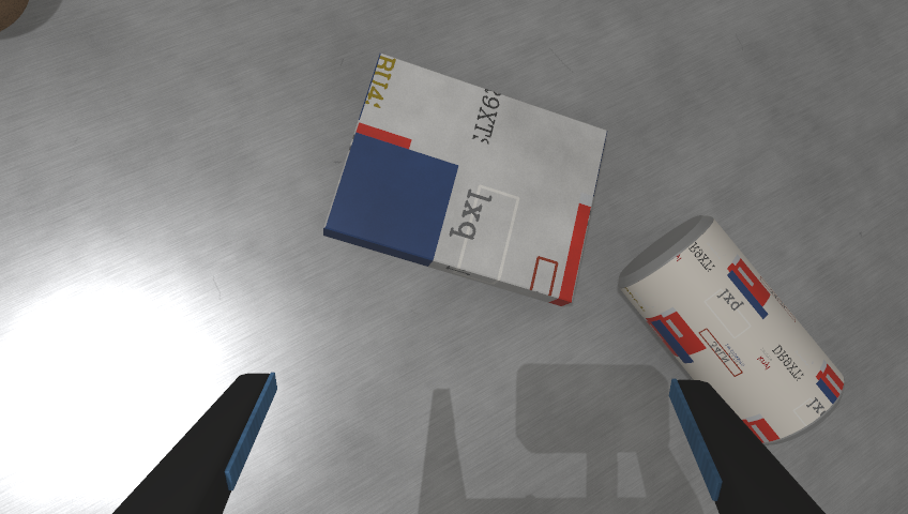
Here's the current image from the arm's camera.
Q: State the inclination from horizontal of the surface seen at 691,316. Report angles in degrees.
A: 50 degrees
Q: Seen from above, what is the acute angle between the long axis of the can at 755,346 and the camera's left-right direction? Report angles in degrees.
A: 50 degrees
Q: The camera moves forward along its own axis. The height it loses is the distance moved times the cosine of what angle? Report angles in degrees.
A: 17 degrees
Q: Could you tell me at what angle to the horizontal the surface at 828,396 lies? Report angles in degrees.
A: 3 degrees
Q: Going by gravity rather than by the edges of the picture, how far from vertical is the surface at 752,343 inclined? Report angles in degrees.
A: 69 degrees
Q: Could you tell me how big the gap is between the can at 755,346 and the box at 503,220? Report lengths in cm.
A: 2.5 centimeters
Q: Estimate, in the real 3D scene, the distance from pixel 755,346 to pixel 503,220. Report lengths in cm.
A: 15.2 centimeters
